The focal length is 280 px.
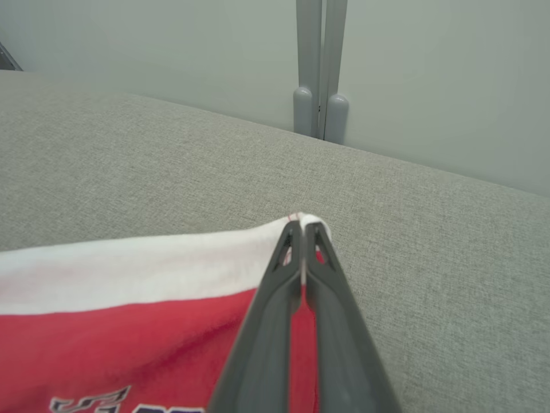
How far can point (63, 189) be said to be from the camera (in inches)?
9.50

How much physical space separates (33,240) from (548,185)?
695 mm

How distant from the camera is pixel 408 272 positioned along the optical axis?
18.3 centimetres

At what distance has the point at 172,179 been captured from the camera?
0.797 ft

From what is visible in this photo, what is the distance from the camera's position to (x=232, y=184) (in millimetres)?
236

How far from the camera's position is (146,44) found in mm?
612

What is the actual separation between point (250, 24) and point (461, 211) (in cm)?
44.6

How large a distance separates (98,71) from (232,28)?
0.47 meters

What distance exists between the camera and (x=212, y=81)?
0.61 metres

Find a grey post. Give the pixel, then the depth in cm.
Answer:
[321, 62], 47.6 cm

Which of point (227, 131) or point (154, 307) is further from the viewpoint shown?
point (227, 131)

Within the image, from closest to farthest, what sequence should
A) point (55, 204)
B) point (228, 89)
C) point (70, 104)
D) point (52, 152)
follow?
point (55, 204)
point (52, 152)
point (70, 104)
point (228, 89)

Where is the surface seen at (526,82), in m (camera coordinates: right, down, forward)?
(0.346, -0.170, 0.359)

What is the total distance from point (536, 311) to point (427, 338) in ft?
0.25

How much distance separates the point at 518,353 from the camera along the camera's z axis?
5.92 inches

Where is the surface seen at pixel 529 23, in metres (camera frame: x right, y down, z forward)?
(0.308, -0.222, 0.311)

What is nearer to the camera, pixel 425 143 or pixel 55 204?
pixel 55 204

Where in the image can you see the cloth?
[262, 249]

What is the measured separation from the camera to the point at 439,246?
0.19 meters
